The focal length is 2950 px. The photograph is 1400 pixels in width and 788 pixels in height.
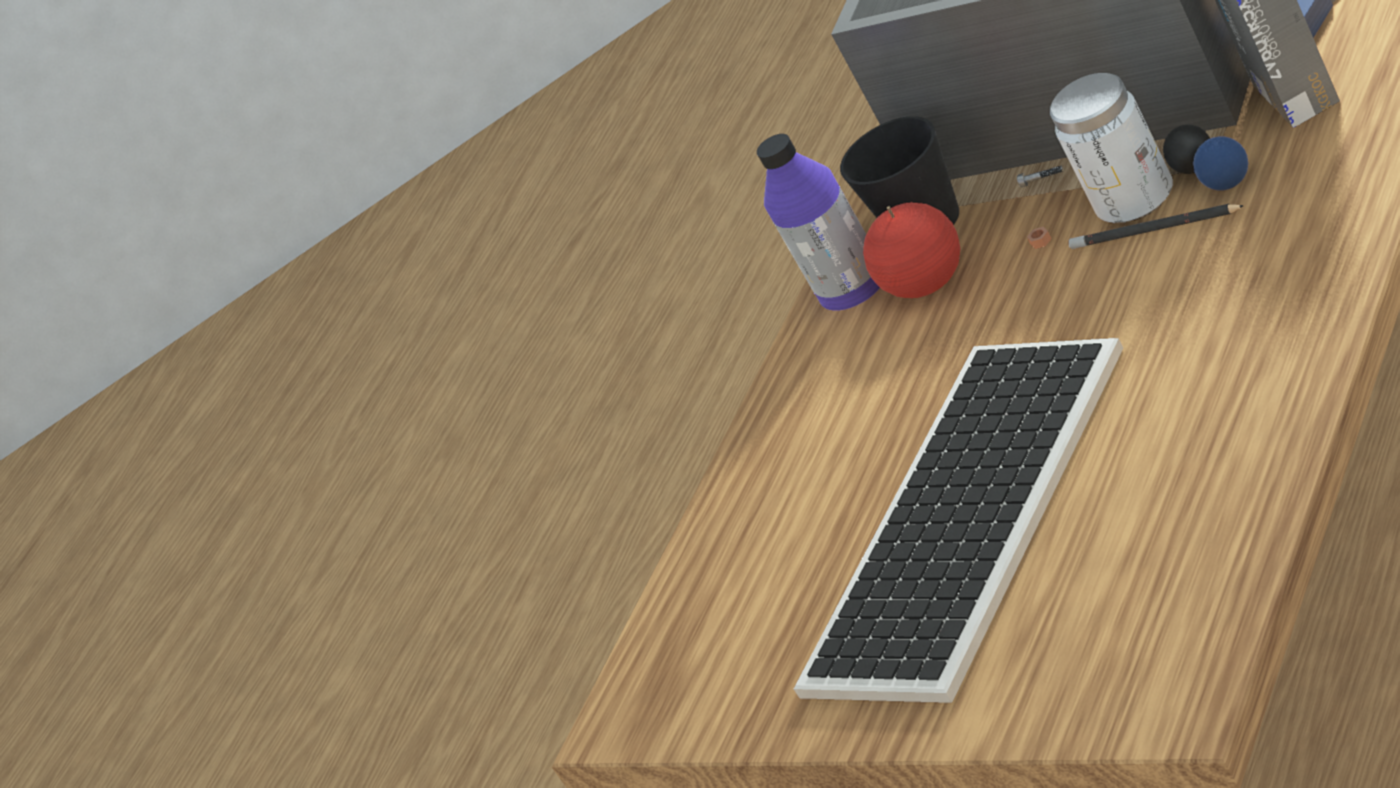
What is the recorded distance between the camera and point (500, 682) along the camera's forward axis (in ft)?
12.482

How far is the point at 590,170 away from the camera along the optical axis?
4713 millimetres

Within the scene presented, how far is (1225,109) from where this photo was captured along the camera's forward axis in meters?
2.403

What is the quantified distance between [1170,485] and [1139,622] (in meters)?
0.134

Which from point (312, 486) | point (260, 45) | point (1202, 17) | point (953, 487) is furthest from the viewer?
point (260, 45)

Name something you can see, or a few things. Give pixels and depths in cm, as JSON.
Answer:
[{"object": "ball", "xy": [1220, 163], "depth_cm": 232.1}]

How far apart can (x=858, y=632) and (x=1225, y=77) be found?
600 millimetres

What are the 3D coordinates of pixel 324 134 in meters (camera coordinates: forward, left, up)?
(4.892, 0.622, 0.430)

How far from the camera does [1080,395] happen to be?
2.216m

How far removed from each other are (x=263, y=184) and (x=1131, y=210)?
2.749 metres

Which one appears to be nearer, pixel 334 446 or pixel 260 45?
pixel 334 446

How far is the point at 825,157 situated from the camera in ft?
14.453

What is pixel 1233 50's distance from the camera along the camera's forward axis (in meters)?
2.427

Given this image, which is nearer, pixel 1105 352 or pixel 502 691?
pixel 1105 352

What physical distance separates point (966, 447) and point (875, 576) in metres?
0.137

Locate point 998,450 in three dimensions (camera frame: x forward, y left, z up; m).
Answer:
(2.207, -0.223, -0.042)

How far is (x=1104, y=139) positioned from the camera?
2.323 m

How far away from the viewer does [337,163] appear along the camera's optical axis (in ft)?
16.148
